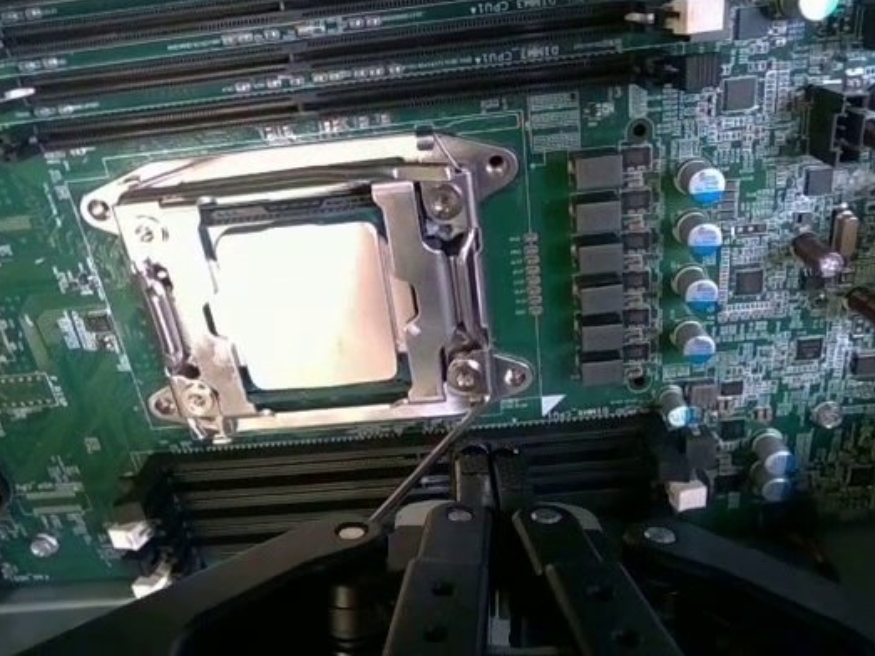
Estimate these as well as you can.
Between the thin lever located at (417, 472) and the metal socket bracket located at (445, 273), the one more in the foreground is the metal socket bracket.
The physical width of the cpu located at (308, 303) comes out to 4.3 cm.
